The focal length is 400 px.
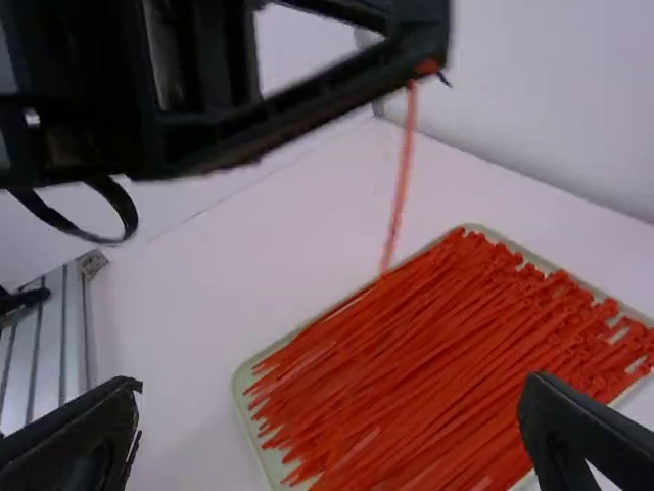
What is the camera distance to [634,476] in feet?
0.200

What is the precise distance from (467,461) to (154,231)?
64.6 cm

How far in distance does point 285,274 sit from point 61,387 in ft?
1.023

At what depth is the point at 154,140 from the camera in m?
0.098

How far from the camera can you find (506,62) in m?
0.551

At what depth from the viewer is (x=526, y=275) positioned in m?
0.451

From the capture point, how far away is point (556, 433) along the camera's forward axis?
8.1 centimetres

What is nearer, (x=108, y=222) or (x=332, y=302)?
(x=332, y=302)

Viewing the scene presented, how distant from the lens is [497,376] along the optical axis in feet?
1.214

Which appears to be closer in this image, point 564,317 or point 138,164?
point 138,164

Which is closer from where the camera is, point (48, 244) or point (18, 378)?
point (18, 378)

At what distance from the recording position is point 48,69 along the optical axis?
0.093 metres

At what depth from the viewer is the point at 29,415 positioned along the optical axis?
1.538ft

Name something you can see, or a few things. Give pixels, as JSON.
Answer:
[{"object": "single red cable tie", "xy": [403, 173]}]

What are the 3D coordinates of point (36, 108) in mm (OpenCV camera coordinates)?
(-68, -33, 93)

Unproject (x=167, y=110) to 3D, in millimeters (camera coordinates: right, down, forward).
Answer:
(-41, -35, 100)

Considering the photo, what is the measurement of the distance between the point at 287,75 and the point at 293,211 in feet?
0.867

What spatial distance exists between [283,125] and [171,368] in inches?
19.10
